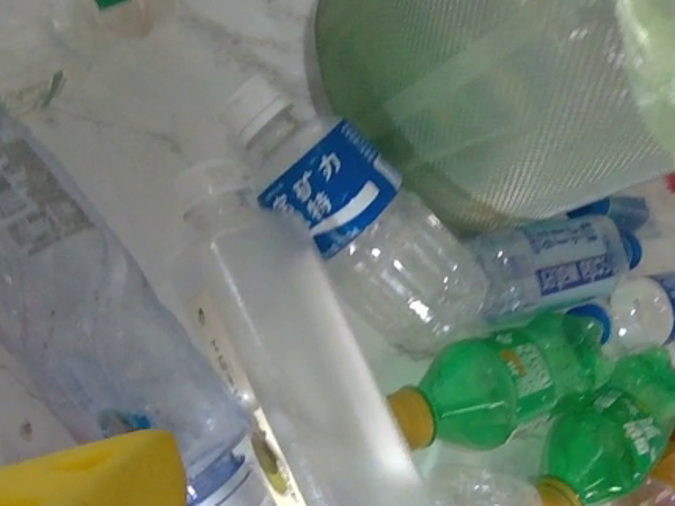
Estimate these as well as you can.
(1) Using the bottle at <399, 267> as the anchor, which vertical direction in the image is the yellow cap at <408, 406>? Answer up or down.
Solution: down
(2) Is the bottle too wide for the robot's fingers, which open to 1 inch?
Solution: yes
